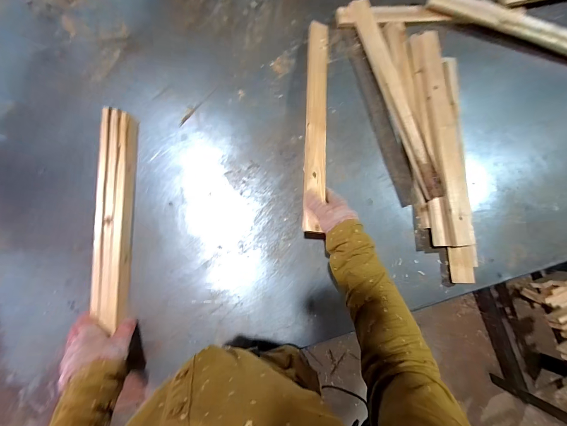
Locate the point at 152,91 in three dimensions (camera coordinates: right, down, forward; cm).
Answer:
(-28.4, -26.2, 54.7)

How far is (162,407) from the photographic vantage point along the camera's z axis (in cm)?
23.5

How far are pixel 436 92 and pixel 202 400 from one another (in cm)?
69.2

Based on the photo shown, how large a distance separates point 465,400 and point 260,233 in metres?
1.482

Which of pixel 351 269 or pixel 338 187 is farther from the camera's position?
pixel 338 187

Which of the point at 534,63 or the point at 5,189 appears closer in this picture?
the point at 5,189

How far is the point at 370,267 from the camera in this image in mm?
397

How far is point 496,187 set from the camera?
60.2 centimetres

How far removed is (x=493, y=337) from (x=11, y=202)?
1897 mm

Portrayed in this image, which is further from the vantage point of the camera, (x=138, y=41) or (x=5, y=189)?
(x=138, y=41)

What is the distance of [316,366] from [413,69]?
122.8 centimetres

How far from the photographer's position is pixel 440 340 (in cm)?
124.9

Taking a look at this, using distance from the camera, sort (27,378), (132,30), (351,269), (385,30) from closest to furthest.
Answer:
(351,269)
(27,378)
(132,30)
(385,30)

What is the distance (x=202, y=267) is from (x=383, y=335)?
35.3 centimetres

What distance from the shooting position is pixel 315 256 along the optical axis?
531 millimetres

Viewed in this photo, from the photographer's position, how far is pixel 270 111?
0.566 m

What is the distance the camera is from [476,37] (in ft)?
2.227

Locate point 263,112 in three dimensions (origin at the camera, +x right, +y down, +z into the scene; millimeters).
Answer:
(-44, -222, 565)

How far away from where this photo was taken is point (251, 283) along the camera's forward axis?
1.702 ft

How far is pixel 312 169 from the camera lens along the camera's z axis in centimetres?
49.2

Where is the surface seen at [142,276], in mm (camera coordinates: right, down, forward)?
(-278, 126, 501)

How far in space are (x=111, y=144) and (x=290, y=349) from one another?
1.663ft

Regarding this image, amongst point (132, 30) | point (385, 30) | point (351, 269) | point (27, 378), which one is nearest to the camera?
point (351, 269)
